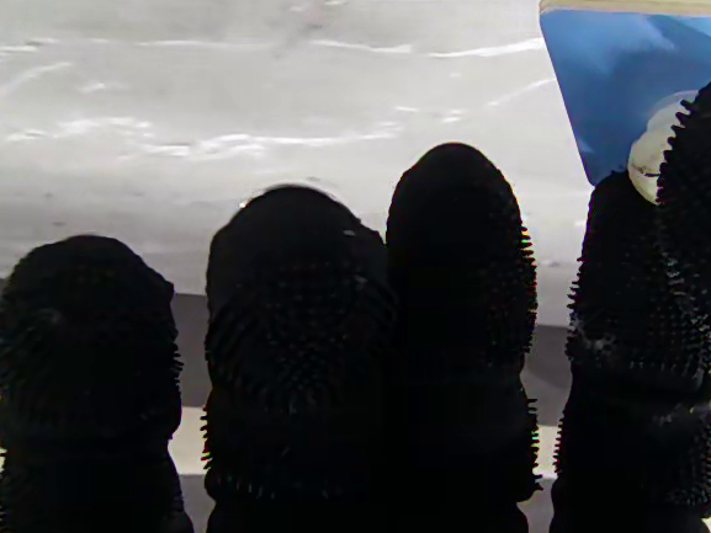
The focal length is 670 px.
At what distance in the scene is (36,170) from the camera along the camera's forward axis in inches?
9.03

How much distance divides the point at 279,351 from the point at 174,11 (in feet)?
0.30

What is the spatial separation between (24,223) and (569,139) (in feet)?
0.71

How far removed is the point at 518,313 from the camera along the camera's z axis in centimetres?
9.5

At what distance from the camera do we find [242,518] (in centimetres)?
8.5

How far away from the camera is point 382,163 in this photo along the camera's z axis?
210mm

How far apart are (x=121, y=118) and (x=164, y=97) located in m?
0.02

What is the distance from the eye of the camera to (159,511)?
4.01 inches

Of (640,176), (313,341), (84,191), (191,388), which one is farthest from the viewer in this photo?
(191,388)

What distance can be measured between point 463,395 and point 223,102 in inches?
4.46

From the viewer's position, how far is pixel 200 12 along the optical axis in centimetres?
14.0

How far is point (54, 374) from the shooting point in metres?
0.09

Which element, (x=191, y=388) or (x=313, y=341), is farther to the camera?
(x=191, y=388)

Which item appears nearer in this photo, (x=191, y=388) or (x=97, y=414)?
(x=97, y=414)

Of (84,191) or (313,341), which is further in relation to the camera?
(84,191)

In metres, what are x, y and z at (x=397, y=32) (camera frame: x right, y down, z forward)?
(0.009, -0.049, 0.142)

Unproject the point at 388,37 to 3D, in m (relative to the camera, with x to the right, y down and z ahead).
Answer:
(0.007, -0.048, 0.143)

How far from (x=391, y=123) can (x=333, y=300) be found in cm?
11.6

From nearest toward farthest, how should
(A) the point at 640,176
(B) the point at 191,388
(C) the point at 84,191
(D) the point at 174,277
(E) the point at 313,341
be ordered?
(E) the point at 313,341
(A) the point at 640,176
(C) the point at 84,191
(D) the point at 174,277
(B) the point at 191,388

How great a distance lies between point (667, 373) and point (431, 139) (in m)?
0.11

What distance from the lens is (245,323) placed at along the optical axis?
0.254 ft

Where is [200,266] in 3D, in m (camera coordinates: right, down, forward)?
(-0.076, 0.000, 0.349)

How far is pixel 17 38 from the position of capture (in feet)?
0.50
